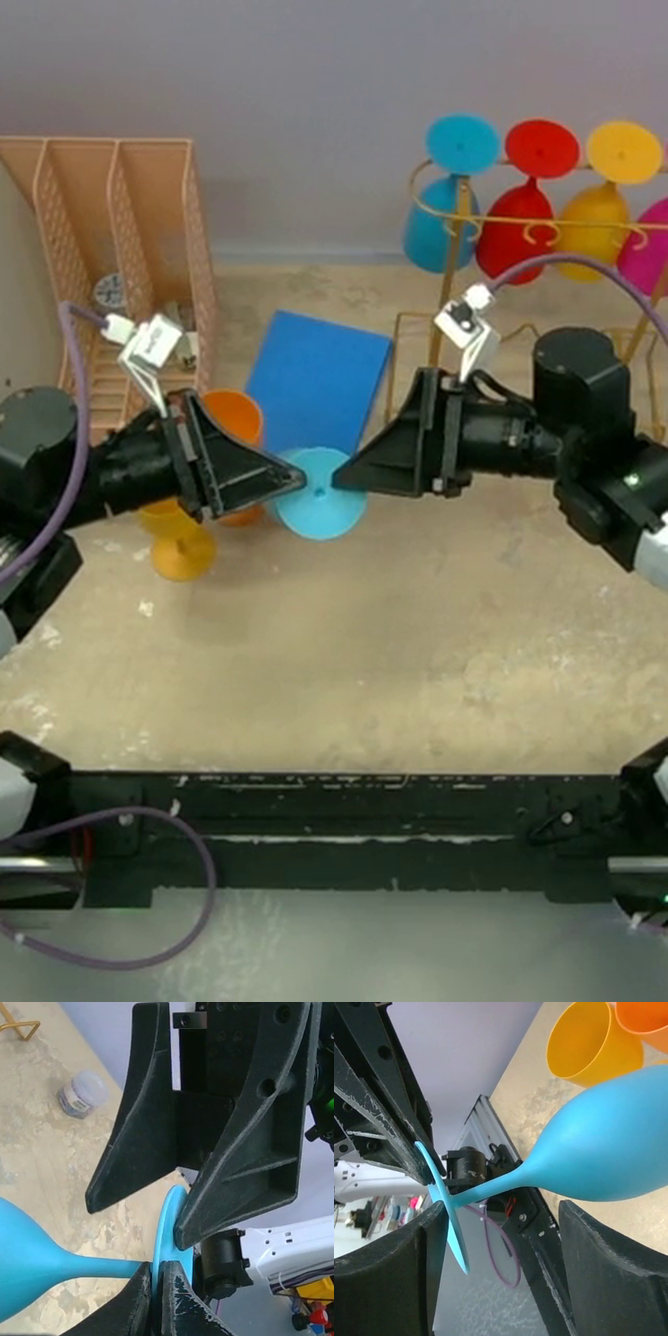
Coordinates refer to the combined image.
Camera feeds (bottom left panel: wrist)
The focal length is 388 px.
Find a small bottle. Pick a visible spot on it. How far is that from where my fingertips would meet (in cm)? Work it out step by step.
Where the fingertips would meet: pixel (163, 1269), depth ≈ 14.8 cm
Small bottle: pixel (82, 1094), depth ≈ 58.8 cm
Forward = object depth − fingertip depth = 58.8 − 14.8 = 44.0 cm
Right of the fingertips ≈ -14.7 cm
Down from the fingertips ≈ -19.1 cm
Straight-line distance = √(forward² + right² + down²) = √(44.0² + (-14.7)² + (-19.1)²) = 50.2 cm
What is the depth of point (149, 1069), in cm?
21.5
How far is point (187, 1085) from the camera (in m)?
0.24
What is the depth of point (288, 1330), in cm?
89.8
